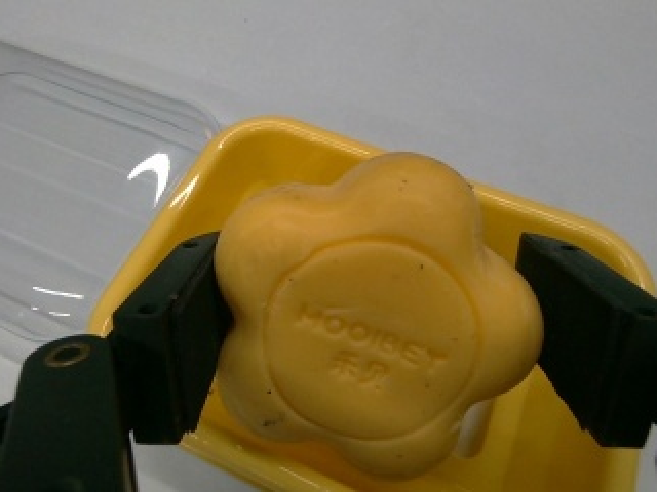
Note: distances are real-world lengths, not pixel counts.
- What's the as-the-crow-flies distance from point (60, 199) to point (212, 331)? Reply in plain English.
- I get 4.8 inches.
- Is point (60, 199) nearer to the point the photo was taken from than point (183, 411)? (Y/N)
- N
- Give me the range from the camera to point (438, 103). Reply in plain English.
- I'd say 7.2 inches.
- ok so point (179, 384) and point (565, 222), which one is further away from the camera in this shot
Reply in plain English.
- Point (565, 222) lies farther out.
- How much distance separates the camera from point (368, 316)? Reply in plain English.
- It's about 2.8 inches away.
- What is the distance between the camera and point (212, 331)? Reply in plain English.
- It's about 3.2 inches away.
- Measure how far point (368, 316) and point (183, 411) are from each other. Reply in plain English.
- Close to 1.3 inches.
